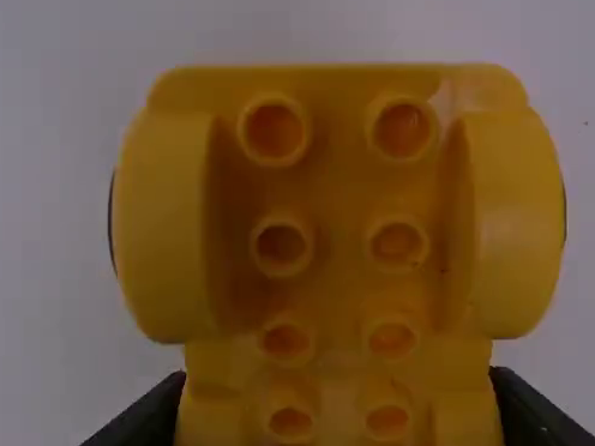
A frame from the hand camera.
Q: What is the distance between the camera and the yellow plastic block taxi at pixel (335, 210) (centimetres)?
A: Approx. 6.9 centimetres.
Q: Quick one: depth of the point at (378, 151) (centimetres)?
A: Approx. 6.3 centimetres.
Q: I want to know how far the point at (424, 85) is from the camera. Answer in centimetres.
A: Approx. 6.5 centimetres.
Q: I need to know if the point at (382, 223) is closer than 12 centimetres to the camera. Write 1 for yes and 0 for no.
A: 1
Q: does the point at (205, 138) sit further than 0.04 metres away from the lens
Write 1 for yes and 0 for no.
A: 1
